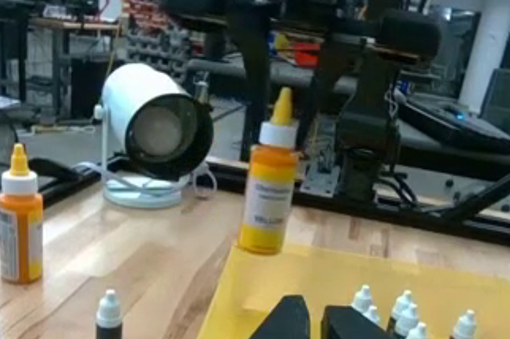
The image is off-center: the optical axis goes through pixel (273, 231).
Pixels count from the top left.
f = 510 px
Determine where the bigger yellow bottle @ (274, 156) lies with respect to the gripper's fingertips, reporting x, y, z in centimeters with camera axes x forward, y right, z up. (26.3, -0.9, 7.4)
